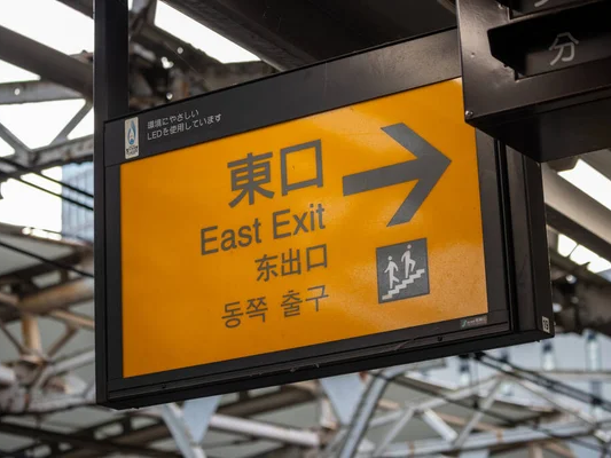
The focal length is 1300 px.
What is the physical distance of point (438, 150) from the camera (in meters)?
4.17

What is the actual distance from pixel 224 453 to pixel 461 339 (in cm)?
1467

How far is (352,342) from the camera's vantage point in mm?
4161

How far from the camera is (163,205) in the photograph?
476 cm

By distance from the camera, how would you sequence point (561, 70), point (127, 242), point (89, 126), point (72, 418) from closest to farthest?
point (561, 70), point (127, 242), point (89, 126), point (72, 418)

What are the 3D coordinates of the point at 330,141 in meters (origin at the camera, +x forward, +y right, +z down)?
(4.40, 0.09, -0.30)

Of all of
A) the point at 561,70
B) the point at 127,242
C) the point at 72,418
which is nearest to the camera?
the point at 561,70

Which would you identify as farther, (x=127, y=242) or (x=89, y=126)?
(x=89, y=126)

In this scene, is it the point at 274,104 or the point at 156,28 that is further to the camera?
the point at 156,28

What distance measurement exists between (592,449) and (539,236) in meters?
13.4

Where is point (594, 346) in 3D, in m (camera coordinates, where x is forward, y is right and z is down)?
(21.82, 4.84, 1.97)

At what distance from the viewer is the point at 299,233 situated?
4.32 metres

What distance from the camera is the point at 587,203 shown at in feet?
28.0

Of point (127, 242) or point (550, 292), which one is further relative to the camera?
point (127, 242)

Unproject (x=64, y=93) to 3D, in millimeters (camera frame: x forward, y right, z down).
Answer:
(9203, -1705, -962)

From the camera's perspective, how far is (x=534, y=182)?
403 cm

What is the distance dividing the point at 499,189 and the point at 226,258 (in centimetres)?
102

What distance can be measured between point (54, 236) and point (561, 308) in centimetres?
495

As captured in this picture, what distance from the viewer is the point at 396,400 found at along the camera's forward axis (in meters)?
19.0

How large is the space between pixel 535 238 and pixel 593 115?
64cm

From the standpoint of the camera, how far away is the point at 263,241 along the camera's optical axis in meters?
4.41

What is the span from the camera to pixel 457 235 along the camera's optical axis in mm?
4045

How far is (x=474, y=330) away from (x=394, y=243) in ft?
1.34
